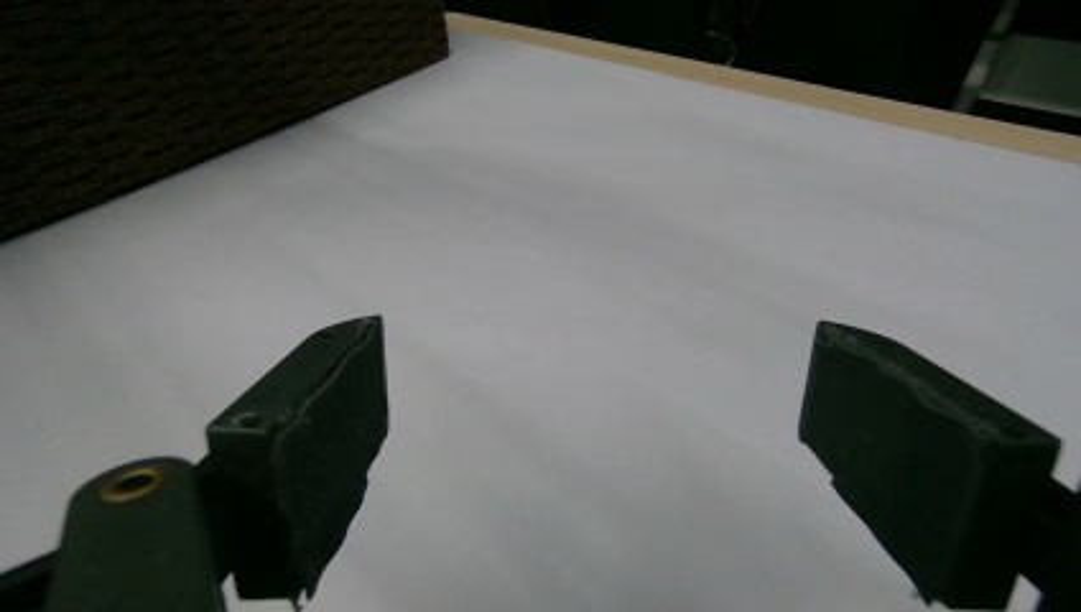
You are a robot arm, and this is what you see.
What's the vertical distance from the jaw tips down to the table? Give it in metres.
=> About 0.10 m.
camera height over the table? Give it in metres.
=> About 0.18 m.
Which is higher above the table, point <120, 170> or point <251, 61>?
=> Point <251, 61>.
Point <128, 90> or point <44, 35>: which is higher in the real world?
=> Point <44, 35>.
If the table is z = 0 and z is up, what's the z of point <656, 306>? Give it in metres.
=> About 0.00 m.
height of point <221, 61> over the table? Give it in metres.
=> About 0.06 m.
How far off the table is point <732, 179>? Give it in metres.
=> About 0.00 m.
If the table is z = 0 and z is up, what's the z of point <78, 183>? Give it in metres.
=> About 0.02 m.
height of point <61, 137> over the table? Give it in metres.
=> About 0.05 m.
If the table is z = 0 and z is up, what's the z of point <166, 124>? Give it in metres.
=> About 0.04 m.
